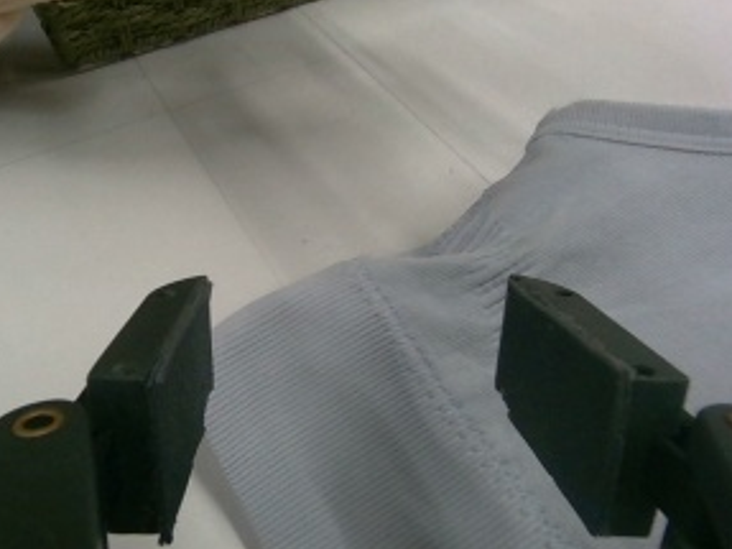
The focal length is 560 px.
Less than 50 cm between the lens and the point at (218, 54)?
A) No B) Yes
B)
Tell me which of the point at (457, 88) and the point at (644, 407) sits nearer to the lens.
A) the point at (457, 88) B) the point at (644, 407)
B)
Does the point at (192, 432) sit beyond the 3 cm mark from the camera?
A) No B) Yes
B)
